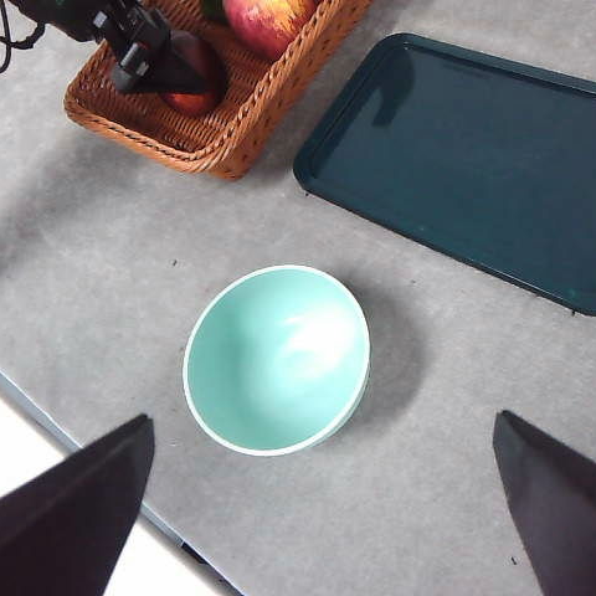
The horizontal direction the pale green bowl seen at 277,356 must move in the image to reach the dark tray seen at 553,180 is right.
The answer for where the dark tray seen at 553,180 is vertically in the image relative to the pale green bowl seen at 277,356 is up.
